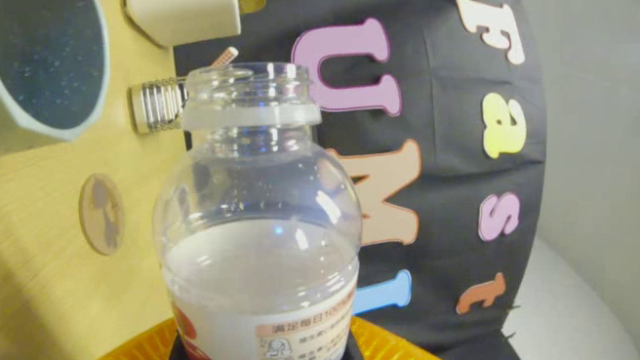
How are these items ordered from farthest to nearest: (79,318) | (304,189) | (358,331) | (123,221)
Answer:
1. (123,221)
2. (79,318)
3. (358,331)
4. (304,189)

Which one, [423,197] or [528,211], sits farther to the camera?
[528,211]

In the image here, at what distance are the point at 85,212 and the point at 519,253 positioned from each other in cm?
150.3

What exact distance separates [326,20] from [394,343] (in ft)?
2.959

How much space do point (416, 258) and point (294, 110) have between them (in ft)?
3.354

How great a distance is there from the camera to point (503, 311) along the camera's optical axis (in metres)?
1.240

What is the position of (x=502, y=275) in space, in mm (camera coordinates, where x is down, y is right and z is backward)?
(459, 816, -1176)

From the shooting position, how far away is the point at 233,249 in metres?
0.081

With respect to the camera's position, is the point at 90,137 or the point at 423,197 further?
the point at 423,197

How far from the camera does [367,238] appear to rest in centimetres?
93.2

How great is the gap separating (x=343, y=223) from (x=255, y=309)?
38 millimetres

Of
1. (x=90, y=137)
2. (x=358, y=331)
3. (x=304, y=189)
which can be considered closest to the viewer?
(x=304, y=189)

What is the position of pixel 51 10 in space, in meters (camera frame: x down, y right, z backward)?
(-0.080, -0.100, -0.073)

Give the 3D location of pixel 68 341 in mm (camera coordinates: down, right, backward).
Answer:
(129, -168, -141)

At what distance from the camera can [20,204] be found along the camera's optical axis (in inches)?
5.18

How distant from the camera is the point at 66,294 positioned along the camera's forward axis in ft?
0.525

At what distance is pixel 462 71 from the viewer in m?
0.937

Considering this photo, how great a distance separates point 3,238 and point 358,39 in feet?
3.025

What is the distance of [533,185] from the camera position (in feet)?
3.731

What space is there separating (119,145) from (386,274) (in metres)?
0.900

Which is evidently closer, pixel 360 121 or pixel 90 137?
pixel 90 137

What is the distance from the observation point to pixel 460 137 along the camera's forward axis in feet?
3.184

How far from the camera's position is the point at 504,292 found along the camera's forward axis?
3.970 feet
